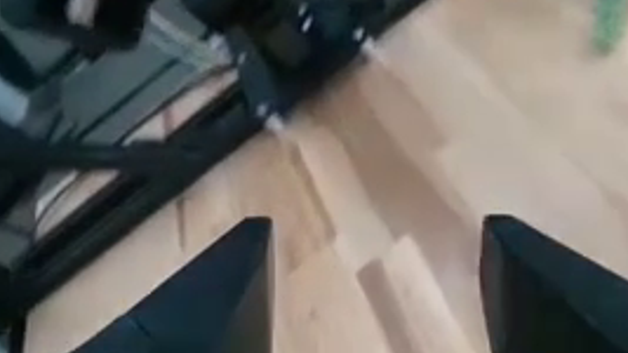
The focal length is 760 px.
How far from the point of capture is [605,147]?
1.488 feet

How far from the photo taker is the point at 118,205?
0.737m

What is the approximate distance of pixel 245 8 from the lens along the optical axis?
65.5cm

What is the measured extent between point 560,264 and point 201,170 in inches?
25.10

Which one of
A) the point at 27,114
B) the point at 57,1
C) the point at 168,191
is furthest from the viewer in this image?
the point at 27,114

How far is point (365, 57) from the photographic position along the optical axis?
0.672 meters

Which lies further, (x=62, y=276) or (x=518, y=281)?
(x=62, y=276)

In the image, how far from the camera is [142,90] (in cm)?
298.2

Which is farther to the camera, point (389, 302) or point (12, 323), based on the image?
point (12, 323)

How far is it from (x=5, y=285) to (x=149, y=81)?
2.351 metres

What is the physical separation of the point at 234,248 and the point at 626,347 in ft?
0.152

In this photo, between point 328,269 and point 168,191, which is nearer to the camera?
point 328,269

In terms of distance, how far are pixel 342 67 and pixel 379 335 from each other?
28.4 centimetres

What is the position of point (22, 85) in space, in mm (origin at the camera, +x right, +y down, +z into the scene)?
(-1451, -456, 3798)

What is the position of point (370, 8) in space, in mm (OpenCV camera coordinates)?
(51, -152, 684)

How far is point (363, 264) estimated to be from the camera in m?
0.518

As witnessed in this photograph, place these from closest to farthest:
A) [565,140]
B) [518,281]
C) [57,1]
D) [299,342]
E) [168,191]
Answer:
[518,281] → [57,1] → [565,140] → [299,342] → [168,191]

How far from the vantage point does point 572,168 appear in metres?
0.460

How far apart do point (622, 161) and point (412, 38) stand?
0.252m

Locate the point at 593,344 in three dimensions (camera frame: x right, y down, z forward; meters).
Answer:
(0.026, 0.016, 0.073)

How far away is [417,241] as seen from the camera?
1.639 feet

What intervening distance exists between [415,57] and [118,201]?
31.9 cm

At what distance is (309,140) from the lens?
25.36 inches
